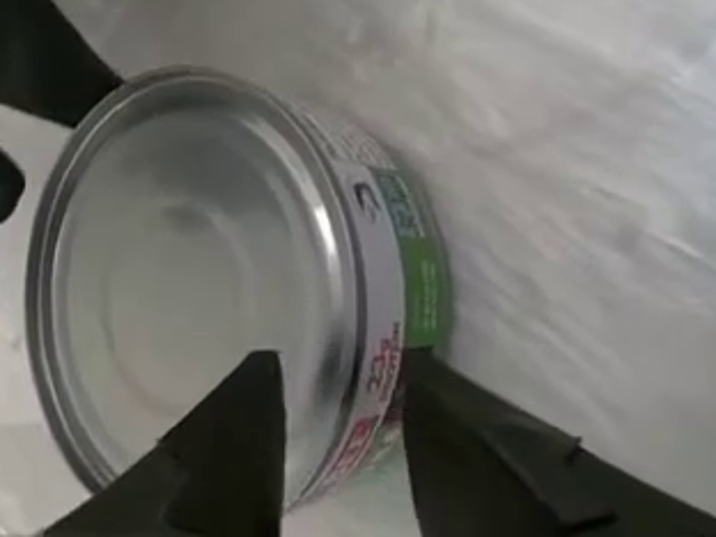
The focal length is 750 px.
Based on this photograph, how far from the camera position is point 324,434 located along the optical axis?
0.114 meters

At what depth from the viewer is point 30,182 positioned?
0.684ft

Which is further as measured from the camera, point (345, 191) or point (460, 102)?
point (460, 102)

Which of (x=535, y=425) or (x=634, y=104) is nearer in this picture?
(x=535, y=425)

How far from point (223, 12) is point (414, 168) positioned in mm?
63

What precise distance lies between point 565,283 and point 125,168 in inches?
3.18

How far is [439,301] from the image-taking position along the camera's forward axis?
0.439 feet

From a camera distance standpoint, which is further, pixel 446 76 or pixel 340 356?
pixel 446 76

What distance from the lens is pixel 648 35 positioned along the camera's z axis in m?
0.120

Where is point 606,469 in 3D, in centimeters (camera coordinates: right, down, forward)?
(2.3, 1.9, 7.4)

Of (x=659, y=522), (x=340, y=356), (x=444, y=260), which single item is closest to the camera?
(x=659, y=522)

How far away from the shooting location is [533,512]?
6.6 cm

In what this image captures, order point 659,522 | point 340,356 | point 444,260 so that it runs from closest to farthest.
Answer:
point 659,522 → point 340,356 → point 444,260

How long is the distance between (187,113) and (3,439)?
147mm

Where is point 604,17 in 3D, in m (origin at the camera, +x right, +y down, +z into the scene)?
(0.039, -0.041, 0.124)

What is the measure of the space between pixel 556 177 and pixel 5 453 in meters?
0.182

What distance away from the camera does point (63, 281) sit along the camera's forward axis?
0.474 feet

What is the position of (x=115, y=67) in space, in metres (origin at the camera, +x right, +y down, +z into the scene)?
(-0.064, -0.053, 0.188)

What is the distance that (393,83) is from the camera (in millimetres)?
144

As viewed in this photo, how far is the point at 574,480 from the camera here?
71 millimetres

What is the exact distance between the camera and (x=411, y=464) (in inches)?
3.94

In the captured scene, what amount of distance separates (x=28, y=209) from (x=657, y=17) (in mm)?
171

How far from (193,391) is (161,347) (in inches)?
0.43
